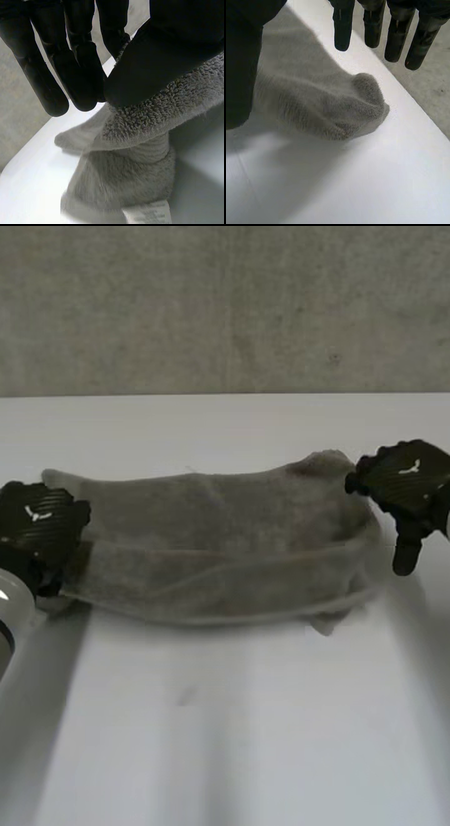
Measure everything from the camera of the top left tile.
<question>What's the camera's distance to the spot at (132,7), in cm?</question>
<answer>71 cm</answer>
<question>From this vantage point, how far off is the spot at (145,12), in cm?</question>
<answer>73 cm</answer>
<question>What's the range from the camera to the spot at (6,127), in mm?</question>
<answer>628 mm</answer>
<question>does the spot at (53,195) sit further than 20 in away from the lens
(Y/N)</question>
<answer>N</answer>
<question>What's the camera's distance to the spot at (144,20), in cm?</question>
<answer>74 cm</answer>
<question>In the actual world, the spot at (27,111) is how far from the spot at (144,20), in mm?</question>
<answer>578 mm</answer>
